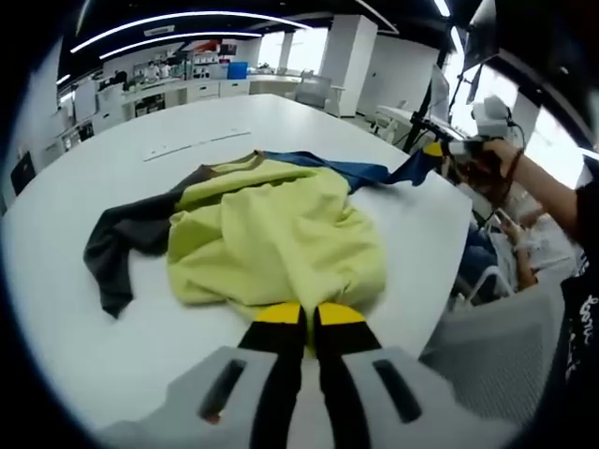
Operator: Depth reading at the spot at (416, 74)? [mm] Roughly is fine. Leave out the unit.
Robot: 2943
Operator: Looking at this photo, is the spot at (390, 219) farther from the camera than the spot at (441, 264)?
Robot: Yes
Operator: is the camera less than 1700 mm away from the spot at (410, 141)
Robot: Yes
Operator: camera to the spot at (246, 328) distance pls
[mm] Roughly is fine. Leave out the unit.
Robot: 157
